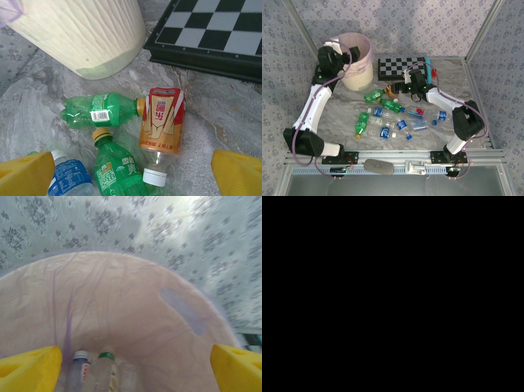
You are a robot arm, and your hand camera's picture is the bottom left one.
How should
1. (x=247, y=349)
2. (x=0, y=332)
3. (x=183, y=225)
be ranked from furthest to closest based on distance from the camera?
1. (x=247, y=349)
2. (x=183, y=225)
3. (x=0, y=332)

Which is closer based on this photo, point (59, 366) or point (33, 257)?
point (59, 366)

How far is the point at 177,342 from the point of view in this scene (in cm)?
25.7

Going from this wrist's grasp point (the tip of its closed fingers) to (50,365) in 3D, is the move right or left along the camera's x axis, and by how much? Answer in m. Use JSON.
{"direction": "left", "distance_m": 0.044}

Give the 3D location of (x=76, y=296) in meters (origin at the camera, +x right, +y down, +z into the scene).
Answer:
(-0.094, 0.003, 0.267)

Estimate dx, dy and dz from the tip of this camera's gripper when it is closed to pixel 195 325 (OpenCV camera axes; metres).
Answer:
(0.084, 0.008, 0.127)

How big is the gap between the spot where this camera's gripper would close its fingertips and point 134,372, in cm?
30.7

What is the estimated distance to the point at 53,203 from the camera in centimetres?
27.3

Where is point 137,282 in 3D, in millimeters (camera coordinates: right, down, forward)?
(6, -19, 260)

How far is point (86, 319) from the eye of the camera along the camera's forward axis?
1.031ft

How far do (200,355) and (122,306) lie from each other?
15.3cm

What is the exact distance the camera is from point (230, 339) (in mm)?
170

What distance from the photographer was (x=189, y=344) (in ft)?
0.767

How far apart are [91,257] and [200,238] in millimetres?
236

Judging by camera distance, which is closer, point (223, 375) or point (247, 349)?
point (223, 375)

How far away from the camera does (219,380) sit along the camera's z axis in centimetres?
8.5

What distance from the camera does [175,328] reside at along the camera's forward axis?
25.5 cm

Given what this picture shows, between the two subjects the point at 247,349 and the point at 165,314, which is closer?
the point at 165,314

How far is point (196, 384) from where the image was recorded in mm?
214

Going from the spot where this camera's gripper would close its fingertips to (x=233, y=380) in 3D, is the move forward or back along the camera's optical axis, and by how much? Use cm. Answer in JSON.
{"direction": "back", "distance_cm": 2.0}

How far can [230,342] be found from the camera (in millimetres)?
169

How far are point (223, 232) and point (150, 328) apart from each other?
245 millimetres

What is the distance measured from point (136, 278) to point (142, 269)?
0.020 meters

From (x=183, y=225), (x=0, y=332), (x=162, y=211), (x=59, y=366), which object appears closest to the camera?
(x=59, y=366)

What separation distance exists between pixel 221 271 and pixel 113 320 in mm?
295

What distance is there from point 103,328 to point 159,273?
0.589ft

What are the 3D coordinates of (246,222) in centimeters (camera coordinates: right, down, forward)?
(22.1, -14.1, 31.2)
